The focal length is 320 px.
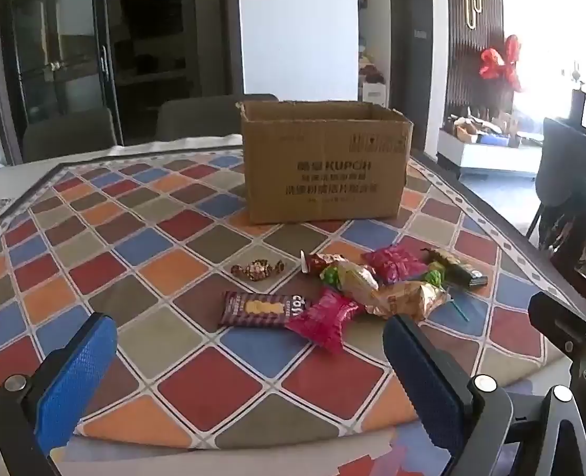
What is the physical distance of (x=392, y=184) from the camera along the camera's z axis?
449 millimetres

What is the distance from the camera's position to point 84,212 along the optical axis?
483 millimetres

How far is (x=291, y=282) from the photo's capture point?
0.362 meters

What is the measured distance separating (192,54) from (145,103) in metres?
1.364

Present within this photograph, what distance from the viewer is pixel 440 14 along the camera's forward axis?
6.767 ft

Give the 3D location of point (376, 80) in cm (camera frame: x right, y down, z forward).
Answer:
(105.8, -187.1, 349.5)

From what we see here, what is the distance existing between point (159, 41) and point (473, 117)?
2762mm

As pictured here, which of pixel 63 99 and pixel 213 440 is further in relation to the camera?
pixel 63 99

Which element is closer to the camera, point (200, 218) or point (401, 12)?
point (200, 218)

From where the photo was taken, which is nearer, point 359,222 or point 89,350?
point 89,350

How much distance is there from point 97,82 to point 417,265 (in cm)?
183.7

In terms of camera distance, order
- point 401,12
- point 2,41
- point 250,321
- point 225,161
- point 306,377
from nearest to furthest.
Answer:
1. point 306,377
2. point 250,321
3. point 225,161
4. point 2,41
5. point 401,12

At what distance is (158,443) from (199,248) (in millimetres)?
262

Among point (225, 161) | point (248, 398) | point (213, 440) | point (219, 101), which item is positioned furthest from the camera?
point (219, 101)

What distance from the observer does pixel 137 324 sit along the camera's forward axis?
0.964ft

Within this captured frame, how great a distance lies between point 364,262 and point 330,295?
4.24 inches

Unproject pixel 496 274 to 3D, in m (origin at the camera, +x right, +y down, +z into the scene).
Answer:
(0.275, 0.051, 0.371)

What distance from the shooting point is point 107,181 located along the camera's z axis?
23.61 inches

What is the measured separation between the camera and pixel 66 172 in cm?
66.5

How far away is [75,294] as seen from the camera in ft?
1.047

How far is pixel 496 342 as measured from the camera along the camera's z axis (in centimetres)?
27.2

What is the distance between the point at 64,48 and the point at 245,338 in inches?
76.13

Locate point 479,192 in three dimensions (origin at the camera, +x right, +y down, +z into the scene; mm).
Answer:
(1537, -344, 2316)
